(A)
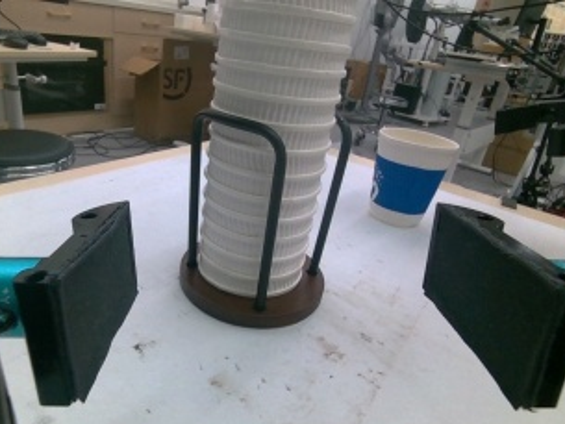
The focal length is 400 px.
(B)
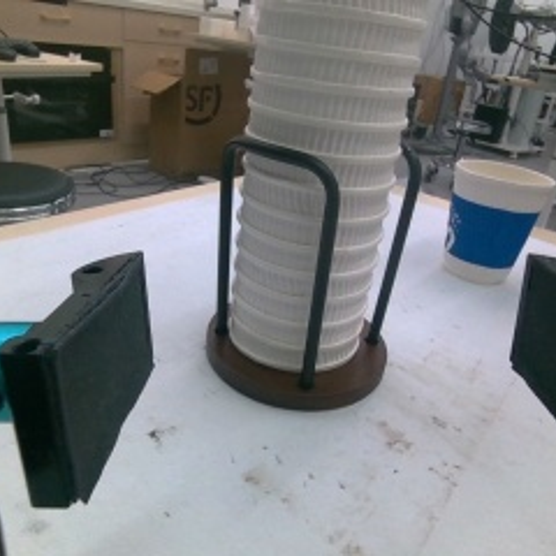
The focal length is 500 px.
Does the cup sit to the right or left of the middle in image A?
Right
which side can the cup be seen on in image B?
Right
